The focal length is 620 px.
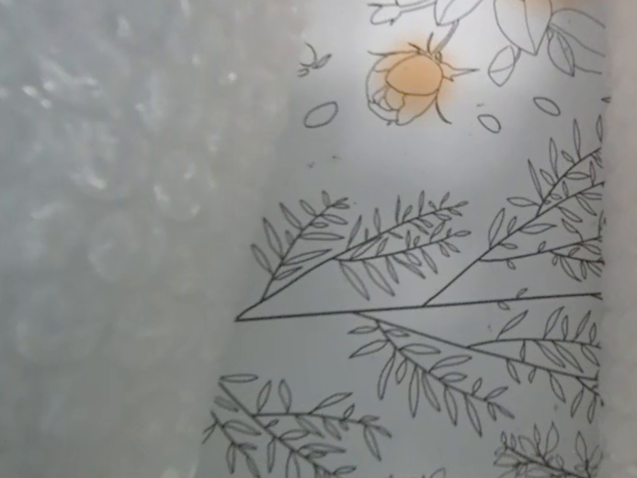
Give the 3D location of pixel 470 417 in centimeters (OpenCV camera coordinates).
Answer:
(3.5, 3.9, 14.4)

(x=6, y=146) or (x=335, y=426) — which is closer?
(x=6, y=146)

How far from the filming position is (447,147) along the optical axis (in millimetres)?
149

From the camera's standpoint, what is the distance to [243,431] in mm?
149

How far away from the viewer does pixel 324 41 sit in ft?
0.503

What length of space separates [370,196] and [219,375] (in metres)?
0.048

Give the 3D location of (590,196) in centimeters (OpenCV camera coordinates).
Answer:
(6.7, -1.0, 14.4)

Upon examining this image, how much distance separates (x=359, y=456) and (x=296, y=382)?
0.021 meters

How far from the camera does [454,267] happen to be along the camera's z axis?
0.481 feet

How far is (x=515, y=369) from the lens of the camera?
5.65 inches

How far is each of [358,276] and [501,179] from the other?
40mm

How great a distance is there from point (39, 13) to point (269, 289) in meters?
0.076

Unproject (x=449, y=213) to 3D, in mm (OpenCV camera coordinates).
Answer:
(31, -6, 147)

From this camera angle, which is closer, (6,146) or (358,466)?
(6,146)

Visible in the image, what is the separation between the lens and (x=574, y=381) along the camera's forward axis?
14.2 cm

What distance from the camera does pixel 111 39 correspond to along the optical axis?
3.54 inches

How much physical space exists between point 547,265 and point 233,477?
0.267ft

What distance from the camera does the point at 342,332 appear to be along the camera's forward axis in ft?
0.485

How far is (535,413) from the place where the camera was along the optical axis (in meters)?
0.142

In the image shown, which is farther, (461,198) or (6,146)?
(461,198)

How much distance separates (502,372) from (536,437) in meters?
0.017
